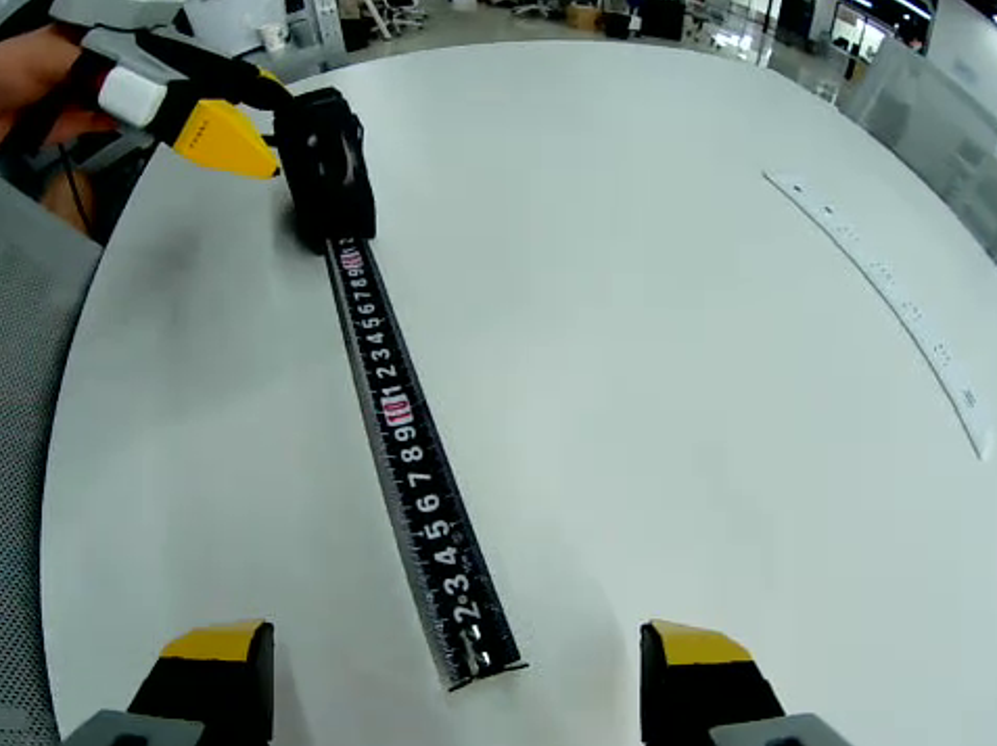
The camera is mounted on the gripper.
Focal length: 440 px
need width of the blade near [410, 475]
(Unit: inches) About 1.0 inches.
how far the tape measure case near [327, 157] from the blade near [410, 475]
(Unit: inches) About 6.8 inches.
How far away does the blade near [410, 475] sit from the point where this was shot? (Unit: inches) About 6.2 inches.
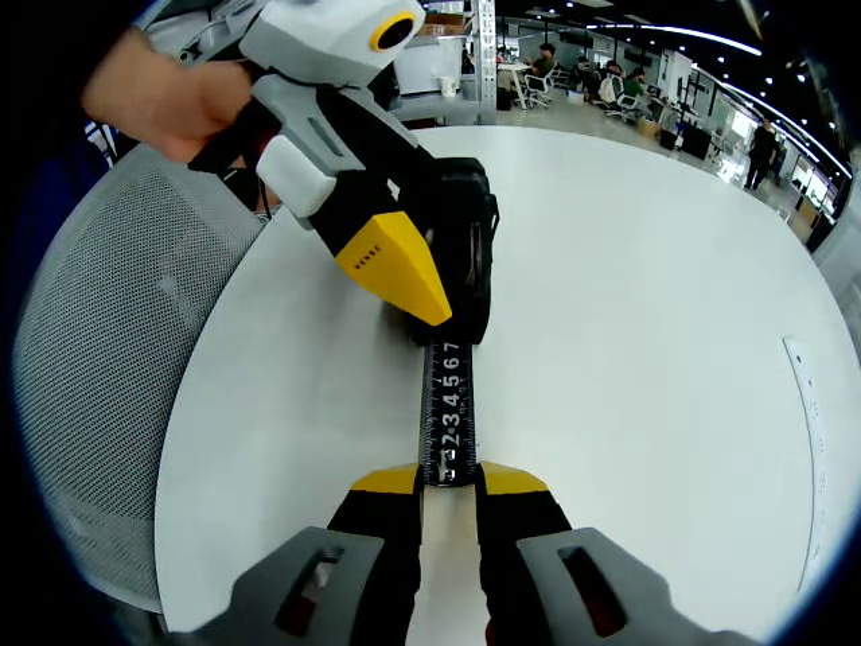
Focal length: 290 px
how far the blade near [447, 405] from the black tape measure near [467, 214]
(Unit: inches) About 3.3 inches.
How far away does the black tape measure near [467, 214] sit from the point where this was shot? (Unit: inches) About 4.7 inches.
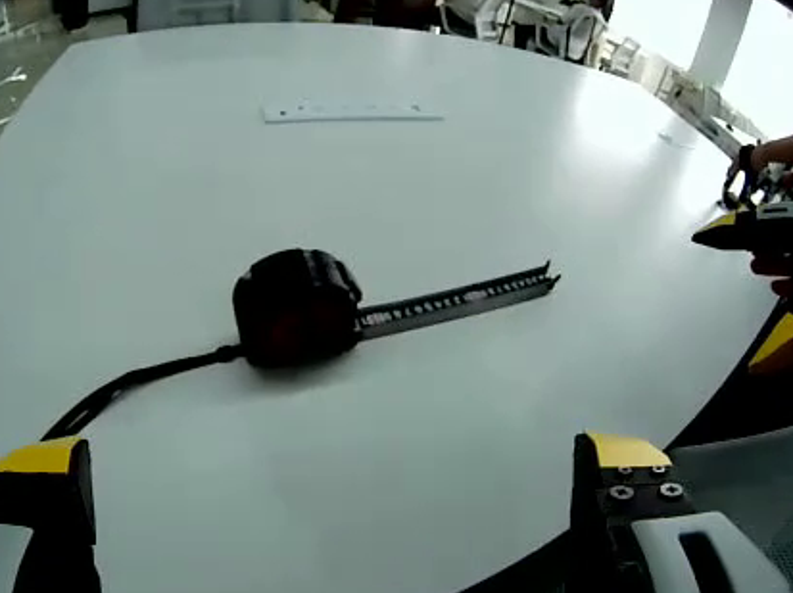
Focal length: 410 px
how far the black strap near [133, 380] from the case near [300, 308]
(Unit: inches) About 5.4 inches.
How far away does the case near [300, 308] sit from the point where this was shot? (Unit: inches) About 10.1 inches.
